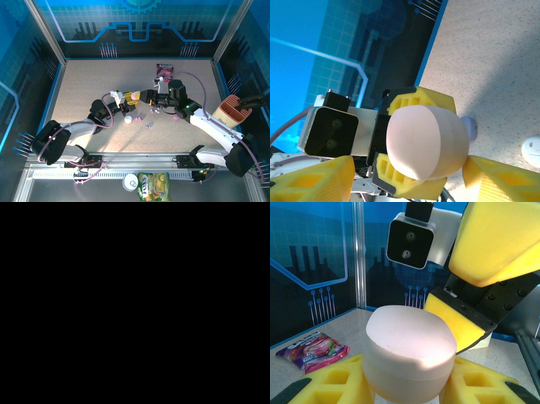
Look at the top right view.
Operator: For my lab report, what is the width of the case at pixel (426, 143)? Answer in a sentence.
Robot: I'd say 0.05 m.
